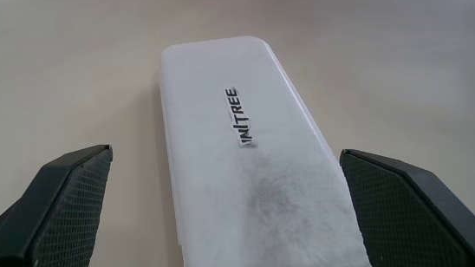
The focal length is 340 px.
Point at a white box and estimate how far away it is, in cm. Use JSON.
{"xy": [269, 235], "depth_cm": 12.6}
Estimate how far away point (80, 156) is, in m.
0.086
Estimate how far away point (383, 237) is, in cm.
7.9
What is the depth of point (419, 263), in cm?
6.7
